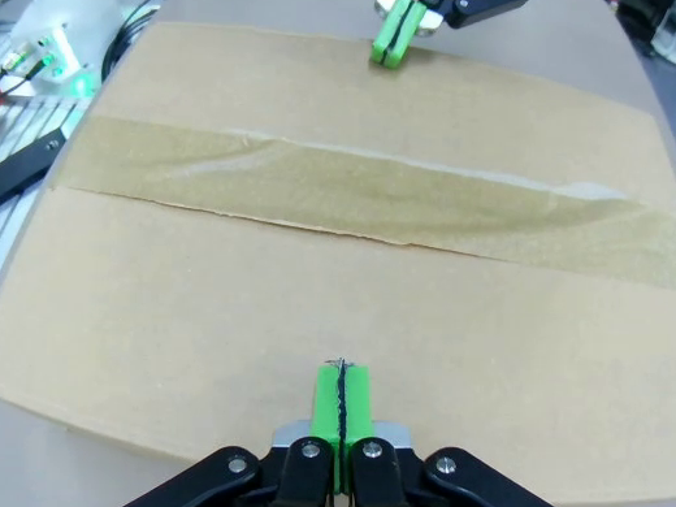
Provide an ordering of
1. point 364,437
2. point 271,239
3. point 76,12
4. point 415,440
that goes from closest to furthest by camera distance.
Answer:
point 364,437
point 415,440
point 271,239
point 76,12

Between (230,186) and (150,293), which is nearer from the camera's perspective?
(150,293)

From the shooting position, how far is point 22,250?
167 mm

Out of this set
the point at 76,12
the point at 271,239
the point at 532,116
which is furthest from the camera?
the point at 76,12

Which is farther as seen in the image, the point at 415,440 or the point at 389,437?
the point at 415,440

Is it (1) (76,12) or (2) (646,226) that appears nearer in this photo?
(2) (646,226)

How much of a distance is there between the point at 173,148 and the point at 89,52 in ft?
1.672

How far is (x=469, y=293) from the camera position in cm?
18.1

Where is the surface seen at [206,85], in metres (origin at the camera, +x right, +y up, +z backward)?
(-0.067, 0.087, -0.226)

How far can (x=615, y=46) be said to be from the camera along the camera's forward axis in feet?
1.631

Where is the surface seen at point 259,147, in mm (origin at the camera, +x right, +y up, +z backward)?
(-35, 48, -206)

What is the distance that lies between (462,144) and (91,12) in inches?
22.40

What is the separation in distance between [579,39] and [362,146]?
45.3 centimetres

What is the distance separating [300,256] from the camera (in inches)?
7.10

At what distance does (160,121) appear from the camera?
21.1 cm

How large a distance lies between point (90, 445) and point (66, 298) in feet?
0.417

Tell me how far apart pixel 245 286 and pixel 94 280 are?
2.37 inches

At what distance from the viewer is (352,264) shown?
0.181 metres

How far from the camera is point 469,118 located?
227mm

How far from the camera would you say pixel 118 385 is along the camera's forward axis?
148 mm

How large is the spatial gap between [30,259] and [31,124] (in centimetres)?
51.0

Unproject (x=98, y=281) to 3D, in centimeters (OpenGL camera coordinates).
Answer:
(-9.2, -1.1, -16.6)

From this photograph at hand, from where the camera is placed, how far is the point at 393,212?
19.4 centimetres
